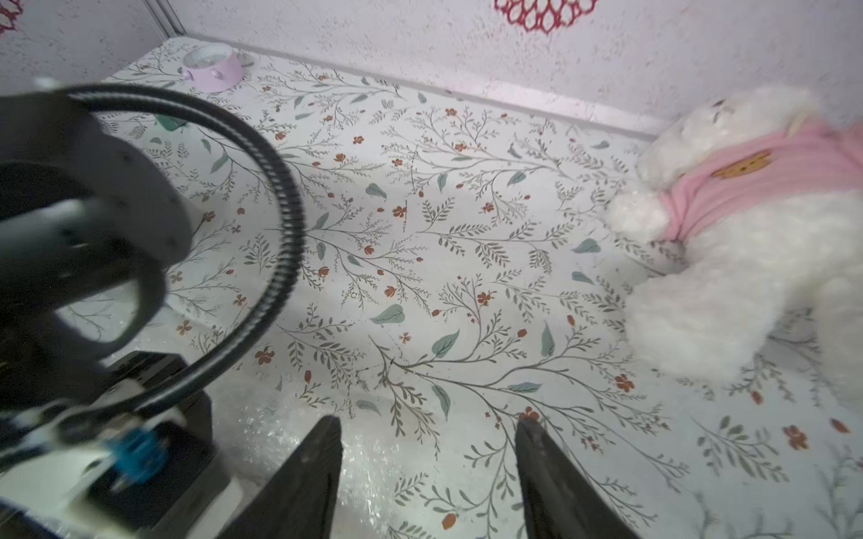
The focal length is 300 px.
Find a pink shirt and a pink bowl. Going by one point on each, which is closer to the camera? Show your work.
Pink shirt: pixel (769, 184), depth ≈ 26.1 cm
Pink bowl: pixel (212, 68), depth ≈ 47.9 cm
Compare the depths: 26.1 < 47.9
Closer: pink shirt
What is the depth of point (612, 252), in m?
0.33
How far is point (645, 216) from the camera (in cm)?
31.7
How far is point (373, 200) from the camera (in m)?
0.38
